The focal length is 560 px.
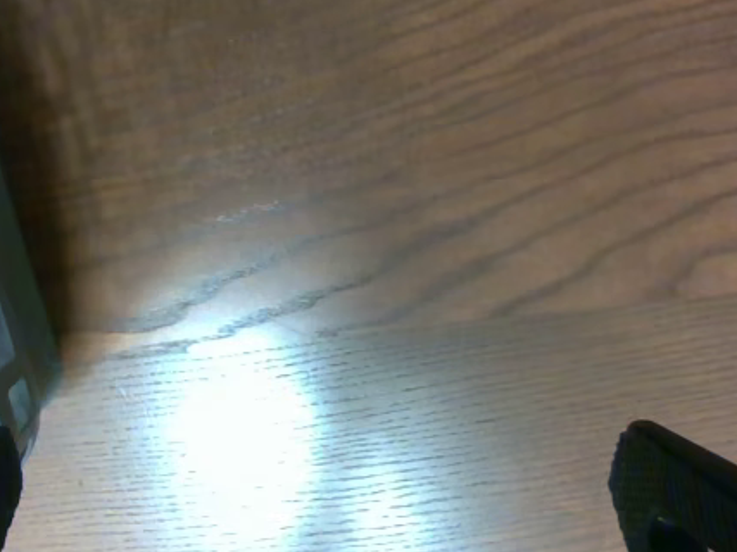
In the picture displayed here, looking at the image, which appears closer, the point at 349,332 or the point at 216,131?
the point at 216,131

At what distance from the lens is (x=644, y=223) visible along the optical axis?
246mm

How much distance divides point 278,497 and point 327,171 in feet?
0.565

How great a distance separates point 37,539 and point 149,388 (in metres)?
0.128

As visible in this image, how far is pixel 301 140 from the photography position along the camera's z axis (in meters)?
0.239

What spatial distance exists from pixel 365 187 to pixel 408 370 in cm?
8.9

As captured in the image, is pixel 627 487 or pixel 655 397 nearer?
pixel 627 487

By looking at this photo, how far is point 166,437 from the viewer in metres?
0.284

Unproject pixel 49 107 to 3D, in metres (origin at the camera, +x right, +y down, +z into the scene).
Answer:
(-0.143, -0.075, 0.237)

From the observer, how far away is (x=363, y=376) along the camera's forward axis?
0.271 m

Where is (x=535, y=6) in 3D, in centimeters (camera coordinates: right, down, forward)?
(6.5, -10.5, 22.2)

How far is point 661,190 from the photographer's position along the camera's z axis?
0.242m

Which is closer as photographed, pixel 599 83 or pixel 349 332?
pixel 599 83

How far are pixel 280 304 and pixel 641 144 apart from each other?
0.551 feet

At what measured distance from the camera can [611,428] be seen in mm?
275

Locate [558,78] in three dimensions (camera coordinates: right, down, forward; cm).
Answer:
(7.6, -7.9, 23.0)

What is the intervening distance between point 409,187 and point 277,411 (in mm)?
128

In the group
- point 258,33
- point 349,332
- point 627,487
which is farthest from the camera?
point 349,332

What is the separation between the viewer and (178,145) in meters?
0.241

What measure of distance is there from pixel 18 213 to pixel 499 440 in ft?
0.839

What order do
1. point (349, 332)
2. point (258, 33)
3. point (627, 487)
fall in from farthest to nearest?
point (349, 332) > point (258, 33) > point (627, 487)

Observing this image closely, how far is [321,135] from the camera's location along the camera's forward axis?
23.8 cm

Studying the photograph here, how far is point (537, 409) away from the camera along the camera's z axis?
0.273 m
